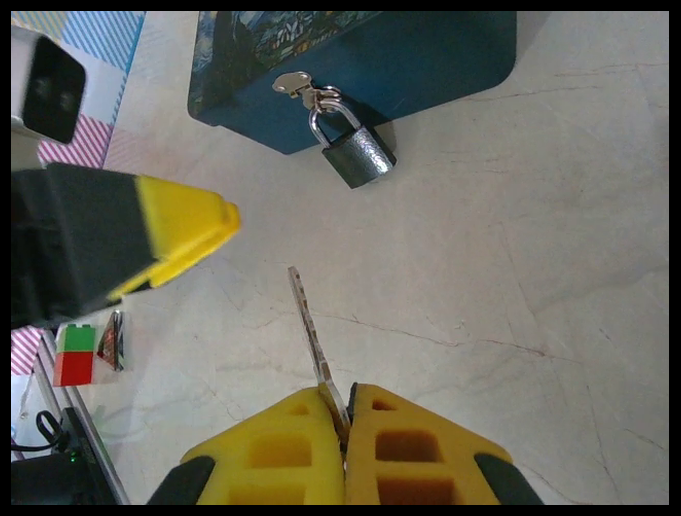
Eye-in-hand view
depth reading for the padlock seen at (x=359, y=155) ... 216 mm.
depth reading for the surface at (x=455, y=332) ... 187 mm.
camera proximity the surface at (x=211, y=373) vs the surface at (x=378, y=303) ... The surface at (x=378, y=303).
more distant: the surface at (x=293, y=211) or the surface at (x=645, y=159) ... The surface at (x=293, y=211).
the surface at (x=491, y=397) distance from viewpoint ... 171 mm.
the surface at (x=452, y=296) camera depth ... 191 mm.
